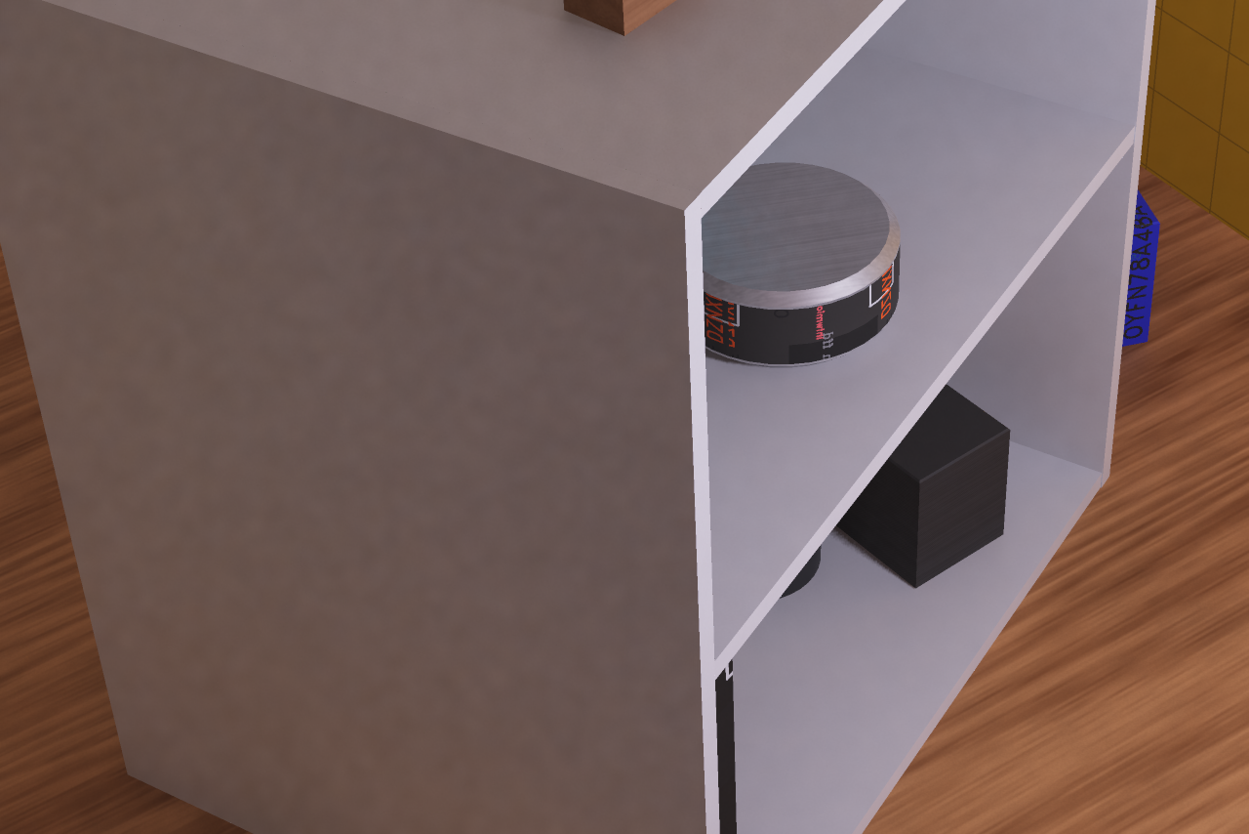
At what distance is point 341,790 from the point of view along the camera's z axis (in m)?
1.040

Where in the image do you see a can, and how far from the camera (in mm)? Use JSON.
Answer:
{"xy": [797, 267], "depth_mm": 982}

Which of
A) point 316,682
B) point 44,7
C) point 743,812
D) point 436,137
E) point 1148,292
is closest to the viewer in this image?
point 436,137

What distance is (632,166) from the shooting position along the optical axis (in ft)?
2.546

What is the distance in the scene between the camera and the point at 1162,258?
1347 millimetres

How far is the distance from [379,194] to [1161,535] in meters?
0.500

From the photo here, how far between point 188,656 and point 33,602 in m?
0.184

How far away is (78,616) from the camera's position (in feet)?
3.911

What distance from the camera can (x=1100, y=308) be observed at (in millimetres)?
1164

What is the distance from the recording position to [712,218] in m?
1.006

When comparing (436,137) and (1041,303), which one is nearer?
(436,137)

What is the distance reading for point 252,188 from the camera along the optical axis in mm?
854

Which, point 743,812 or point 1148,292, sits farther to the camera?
point 1148,292

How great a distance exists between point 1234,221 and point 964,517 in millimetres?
587

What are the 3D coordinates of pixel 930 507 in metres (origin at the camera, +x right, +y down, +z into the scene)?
(0.126, 0.037, 1.145)

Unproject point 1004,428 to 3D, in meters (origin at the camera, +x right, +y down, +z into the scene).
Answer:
(0.158, 0.005, 1.153)

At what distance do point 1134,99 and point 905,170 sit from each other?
9.6 cm

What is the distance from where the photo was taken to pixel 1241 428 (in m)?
1.252
